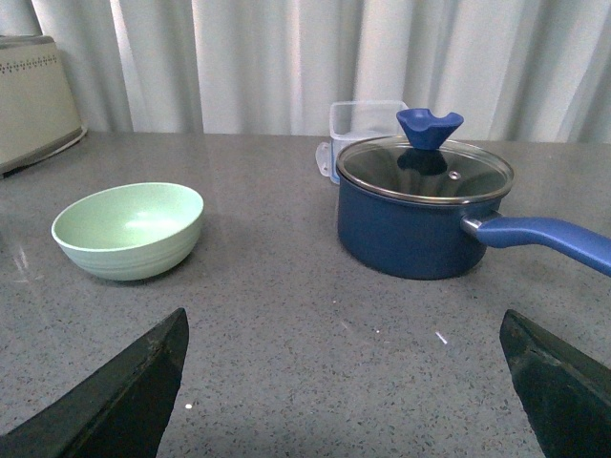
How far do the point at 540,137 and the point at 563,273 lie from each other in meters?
0.490

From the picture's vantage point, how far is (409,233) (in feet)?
1.093

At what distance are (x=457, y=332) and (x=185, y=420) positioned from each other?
0.212m

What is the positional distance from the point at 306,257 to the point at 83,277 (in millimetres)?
220

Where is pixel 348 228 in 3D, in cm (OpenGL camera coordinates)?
(4.3, 0.5, -38.5)

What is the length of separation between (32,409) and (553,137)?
87.3 centimetres

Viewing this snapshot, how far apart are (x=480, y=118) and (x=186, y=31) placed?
58.4 centimetres

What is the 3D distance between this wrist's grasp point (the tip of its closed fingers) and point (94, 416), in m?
0.058

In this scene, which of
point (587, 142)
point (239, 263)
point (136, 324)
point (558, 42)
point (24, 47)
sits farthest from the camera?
point (587, 142)

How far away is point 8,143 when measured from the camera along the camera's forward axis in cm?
57.7

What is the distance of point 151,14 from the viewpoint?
2.222ft

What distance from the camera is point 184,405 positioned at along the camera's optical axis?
24.9cm

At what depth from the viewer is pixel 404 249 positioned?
13.55 inches

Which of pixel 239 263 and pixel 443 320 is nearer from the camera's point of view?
pixel 443 320

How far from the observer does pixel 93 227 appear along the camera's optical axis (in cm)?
38.5

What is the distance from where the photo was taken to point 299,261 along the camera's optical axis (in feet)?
1.275

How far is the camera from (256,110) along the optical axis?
0.774 meters

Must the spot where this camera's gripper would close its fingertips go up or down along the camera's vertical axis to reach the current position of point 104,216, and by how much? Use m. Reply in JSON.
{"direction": "up", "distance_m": 0.041}

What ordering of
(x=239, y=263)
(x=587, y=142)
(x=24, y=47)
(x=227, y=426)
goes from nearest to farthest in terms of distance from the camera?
1. (x=227, y=426)
2. (x=239, y=263)
3. (x=24, y=47)
4. (x=587, y=142)

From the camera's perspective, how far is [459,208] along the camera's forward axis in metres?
0.314

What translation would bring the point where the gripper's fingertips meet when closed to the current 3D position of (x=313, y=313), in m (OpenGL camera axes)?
(-0.001, -0.045, -0.223)

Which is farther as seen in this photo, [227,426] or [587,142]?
[587,142]

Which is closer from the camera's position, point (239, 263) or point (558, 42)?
point (239, 263)

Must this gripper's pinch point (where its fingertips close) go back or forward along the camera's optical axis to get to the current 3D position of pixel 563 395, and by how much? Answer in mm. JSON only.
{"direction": "back", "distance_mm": 22}

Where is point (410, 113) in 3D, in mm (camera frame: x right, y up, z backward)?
(103, 119, -373)

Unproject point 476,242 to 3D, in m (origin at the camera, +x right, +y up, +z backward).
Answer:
(0.155, -0.008, -0.343)

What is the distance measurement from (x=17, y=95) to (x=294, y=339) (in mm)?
610
